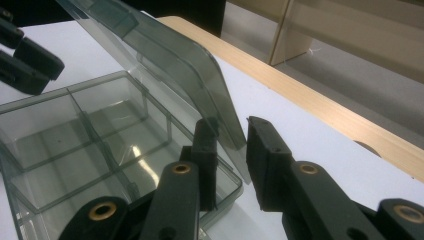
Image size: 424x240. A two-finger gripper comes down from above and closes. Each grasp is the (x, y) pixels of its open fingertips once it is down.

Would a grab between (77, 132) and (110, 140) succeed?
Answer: No

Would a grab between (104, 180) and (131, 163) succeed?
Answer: No

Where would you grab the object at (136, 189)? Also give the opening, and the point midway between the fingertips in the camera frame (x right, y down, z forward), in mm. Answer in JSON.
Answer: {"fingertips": [[92, 162], [131, 172]], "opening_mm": 37, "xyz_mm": [-91, 43, 196]}

